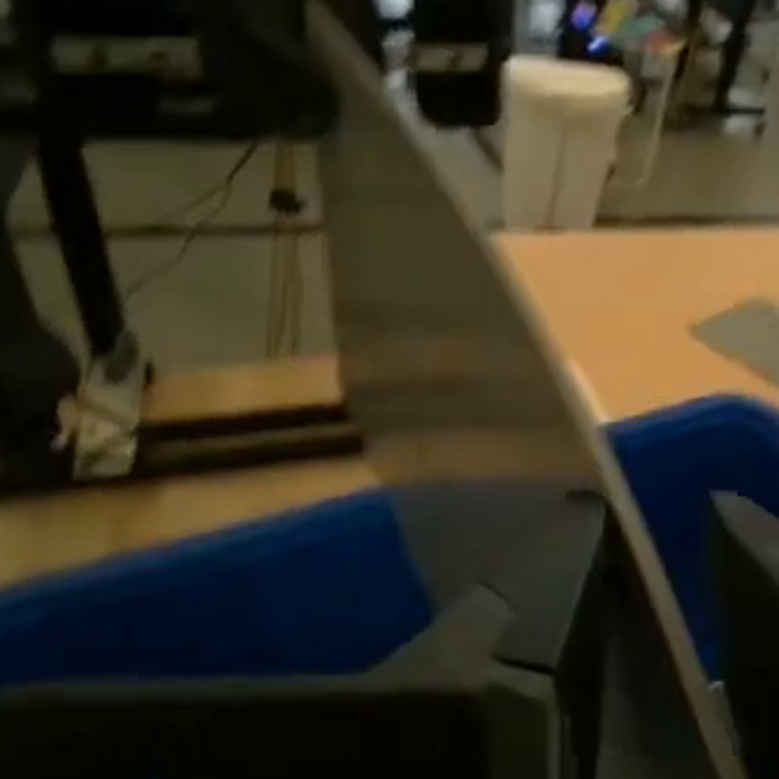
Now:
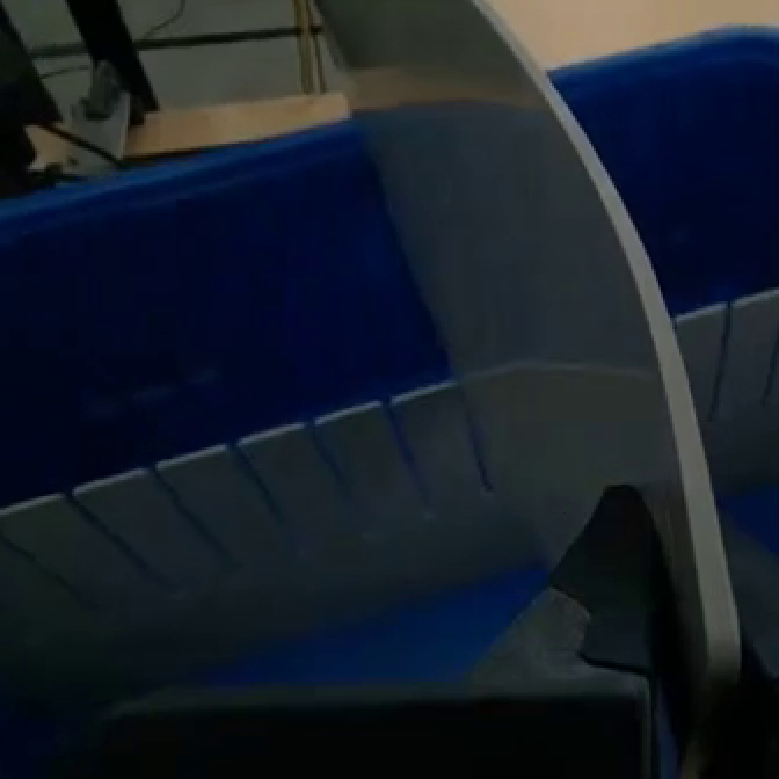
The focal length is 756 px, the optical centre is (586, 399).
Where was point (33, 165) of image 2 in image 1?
[57, 439]
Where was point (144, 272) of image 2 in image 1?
[215, 598]
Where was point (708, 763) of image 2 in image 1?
on the gripper
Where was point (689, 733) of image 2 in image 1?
on the gripper
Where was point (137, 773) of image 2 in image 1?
on the gripper
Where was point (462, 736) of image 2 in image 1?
on the gripper
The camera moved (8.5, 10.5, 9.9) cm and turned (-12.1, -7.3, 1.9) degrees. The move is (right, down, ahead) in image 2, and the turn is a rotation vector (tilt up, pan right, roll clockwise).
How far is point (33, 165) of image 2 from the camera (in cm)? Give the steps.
Same point in image 1: (57, 439)
Lens distortion: too large to triangulate
Estimated depth ≈ 68.7 cm
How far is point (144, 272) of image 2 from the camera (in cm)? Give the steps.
Same point in image 1: (215, 598)
Lens distortion: small
With the camera's turn undone = (215, 598) rotated by (12.1, 7.3, -1.9) degrees = (342, 438)
Shift in x = 342 - 144 = 198 px
Pixels from centre = 342 - 586 = -244 px
Depth = (focal length * move right - pixels from centre * move ahead) / shift = (756 * 8.5 - (-244) * 9.9) / 198 = (6426 - (-2415.6)) / 198 = 8841.6 / 198 = 44.7 cm
